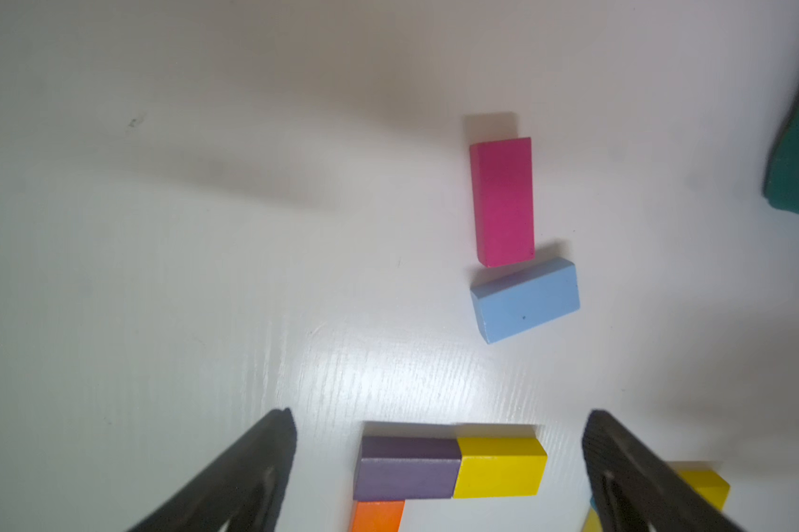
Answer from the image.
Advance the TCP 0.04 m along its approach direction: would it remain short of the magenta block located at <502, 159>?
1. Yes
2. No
1

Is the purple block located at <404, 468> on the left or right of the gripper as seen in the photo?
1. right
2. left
2

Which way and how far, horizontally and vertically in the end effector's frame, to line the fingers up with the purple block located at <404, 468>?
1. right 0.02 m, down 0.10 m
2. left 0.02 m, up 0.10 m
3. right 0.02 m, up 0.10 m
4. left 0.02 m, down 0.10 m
4

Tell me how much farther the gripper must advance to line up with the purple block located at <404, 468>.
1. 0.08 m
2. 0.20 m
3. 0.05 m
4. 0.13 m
3

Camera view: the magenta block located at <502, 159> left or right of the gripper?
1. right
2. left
1

